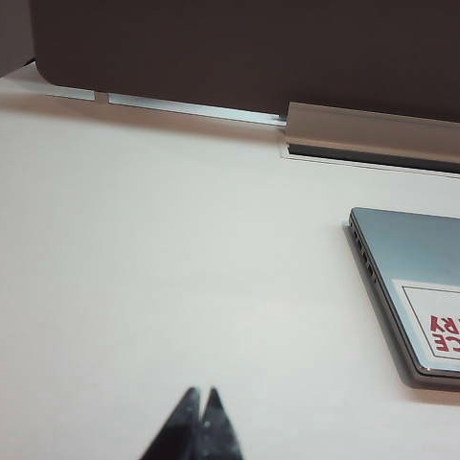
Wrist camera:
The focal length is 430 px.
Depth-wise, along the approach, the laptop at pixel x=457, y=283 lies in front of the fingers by 25.3 centimetres.
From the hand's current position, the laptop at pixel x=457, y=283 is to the right.
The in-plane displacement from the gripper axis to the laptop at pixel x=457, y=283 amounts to 19.5 centimetres right and 14.8 centimetres down.
